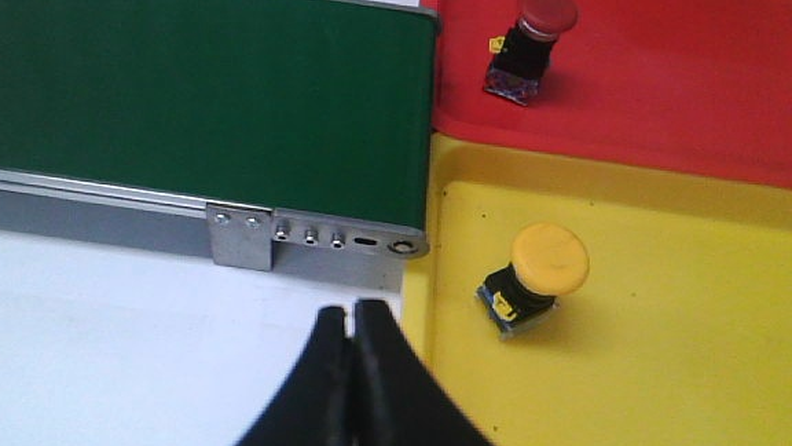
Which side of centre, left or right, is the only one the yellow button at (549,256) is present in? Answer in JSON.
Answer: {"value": "right"}
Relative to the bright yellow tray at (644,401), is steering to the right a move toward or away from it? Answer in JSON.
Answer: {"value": "toward"}
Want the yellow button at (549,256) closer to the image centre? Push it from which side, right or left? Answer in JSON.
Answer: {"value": "right"}
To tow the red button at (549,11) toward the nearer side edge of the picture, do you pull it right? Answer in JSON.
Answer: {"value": "yes"}
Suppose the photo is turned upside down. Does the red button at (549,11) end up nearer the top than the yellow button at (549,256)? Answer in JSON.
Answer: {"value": "no"}
